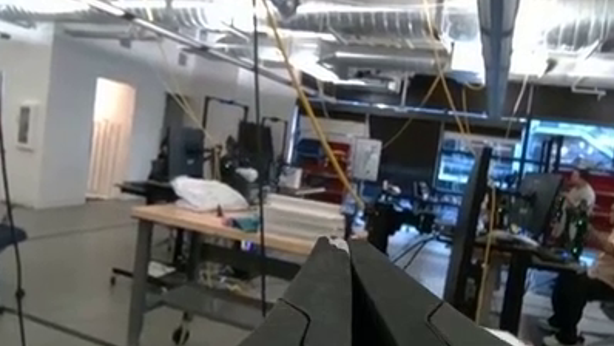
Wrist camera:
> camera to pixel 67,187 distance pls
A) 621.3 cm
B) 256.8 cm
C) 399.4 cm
A
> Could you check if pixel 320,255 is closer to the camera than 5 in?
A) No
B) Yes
B
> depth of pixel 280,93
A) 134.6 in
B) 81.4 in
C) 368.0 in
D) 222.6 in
D
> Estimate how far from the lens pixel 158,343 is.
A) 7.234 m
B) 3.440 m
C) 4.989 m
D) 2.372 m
B
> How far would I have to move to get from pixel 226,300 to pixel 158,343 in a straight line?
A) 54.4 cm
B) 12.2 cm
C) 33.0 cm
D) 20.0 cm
A
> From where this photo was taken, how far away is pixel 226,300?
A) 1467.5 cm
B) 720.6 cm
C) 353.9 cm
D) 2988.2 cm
C
